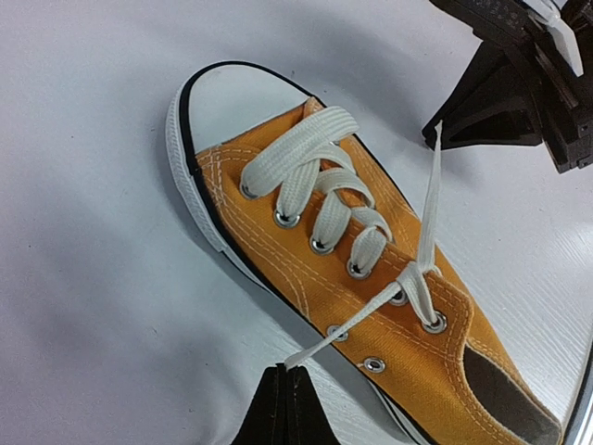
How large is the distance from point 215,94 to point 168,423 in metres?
0.15

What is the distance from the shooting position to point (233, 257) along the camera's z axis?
137 mm

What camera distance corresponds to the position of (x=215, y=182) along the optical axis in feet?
0.39

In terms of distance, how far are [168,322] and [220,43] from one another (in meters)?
0.17

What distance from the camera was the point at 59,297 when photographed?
12.4 centimetres

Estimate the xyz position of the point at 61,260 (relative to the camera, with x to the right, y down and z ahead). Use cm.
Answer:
(-11.4, 2.2, 12.9)

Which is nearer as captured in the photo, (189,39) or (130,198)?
(130,198)

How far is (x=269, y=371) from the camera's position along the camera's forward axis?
8.6 centimetres

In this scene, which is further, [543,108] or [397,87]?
[397,87]

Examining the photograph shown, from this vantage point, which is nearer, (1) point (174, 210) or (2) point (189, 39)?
(1) point (174, 210)

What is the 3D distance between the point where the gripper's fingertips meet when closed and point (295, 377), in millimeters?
14

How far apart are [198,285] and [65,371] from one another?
0.08m

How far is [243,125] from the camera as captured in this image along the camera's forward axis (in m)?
0.12

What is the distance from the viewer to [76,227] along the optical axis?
0.14 m

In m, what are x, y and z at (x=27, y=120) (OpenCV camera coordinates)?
(-0.161, -0.059, 0.142)

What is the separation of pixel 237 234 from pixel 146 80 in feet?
0.40

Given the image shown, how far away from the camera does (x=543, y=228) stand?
0.696ft

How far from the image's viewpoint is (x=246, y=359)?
0.14 metres

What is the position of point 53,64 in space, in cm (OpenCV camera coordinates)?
(-16.0, -10.4, 15.6)

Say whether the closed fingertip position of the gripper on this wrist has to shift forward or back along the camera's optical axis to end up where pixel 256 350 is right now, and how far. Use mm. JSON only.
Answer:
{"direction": "forward", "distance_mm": 46}

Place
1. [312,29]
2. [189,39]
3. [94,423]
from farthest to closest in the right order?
[312,29] → [189,39] → [94,423]

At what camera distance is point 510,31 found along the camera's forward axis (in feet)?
0.30

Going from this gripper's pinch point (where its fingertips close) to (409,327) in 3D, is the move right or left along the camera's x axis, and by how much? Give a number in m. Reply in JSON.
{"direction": "right", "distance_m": 0.044}

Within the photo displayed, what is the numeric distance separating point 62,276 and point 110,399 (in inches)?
2.52

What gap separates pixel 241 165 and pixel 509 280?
201mm

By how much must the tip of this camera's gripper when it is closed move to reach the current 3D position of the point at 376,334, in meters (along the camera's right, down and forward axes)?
(0.032, -0.009, 0.013)

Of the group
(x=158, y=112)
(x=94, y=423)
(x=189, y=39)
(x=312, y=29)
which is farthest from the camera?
(x=312, y=29)
